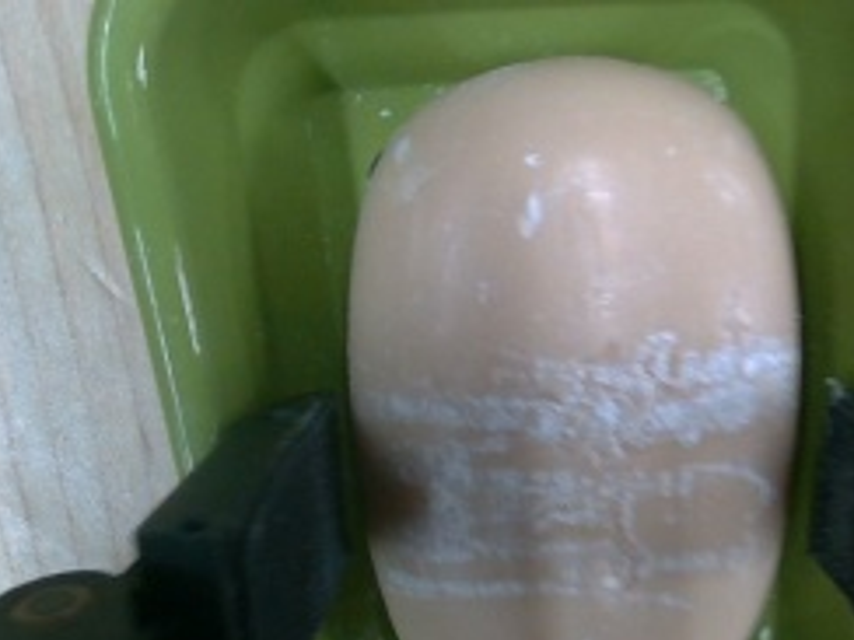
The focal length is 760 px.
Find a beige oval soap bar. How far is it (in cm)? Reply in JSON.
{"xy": [579, 354], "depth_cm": 7.4}
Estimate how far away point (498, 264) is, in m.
0.072
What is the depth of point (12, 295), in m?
0.111
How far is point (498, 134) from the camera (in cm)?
7.2
